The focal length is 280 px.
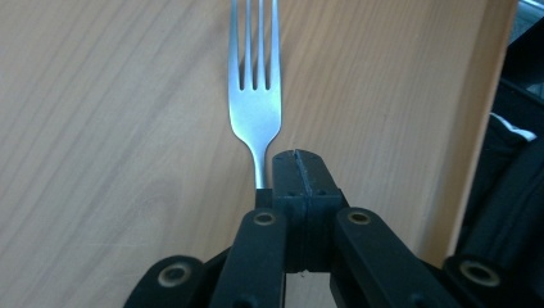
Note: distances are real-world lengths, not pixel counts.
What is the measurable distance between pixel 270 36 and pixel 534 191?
197 mm

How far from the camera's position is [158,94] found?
4.93 inches

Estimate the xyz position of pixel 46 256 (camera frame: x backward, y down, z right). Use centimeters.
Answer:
(-11.0, 4.0, -8.9)

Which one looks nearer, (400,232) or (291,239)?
(291,239)

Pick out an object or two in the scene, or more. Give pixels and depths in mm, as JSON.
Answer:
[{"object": "fork", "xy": [255, 96], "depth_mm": 129}]

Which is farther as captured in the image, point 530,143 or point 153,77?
point 530,143

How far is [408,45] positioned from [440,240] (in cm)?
9.8

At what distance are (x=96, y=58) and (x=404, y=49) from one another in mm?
150

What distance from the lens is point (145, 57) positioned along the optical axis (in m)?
0.127

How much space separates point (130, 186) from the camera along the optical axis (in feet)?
0.386

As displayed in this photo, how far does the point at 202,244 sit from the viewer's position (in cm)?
11.8

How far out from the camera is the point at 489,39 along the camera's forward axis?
148mm

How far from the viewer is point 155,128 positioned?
123 millimetres

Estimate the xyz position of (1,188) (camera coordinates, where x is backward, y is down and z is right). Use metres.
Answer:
(-0.112, 0.014, -0.109)

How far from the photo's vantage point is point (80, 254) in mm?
111

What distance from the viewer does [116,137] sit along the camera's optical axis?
120 mm

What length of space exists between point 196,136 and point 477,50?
153mm

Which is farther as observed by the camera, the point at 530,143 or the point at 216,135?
the point at 530,143
